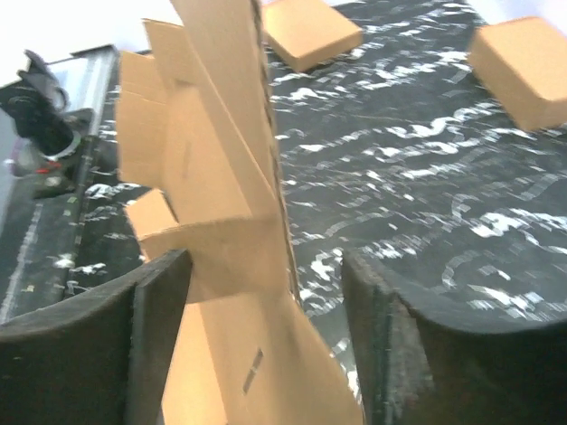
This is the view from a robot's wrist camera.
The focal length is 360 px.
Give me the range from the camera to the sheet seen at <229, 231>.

roughly 149 mm

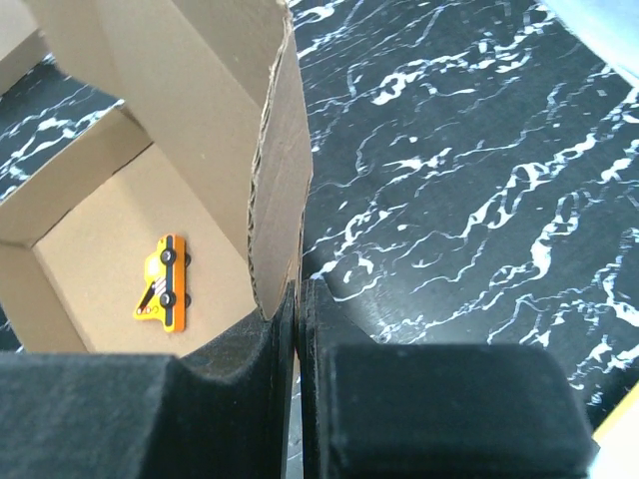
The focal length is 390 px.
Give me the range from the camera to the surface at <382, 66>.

roughly 409 mm

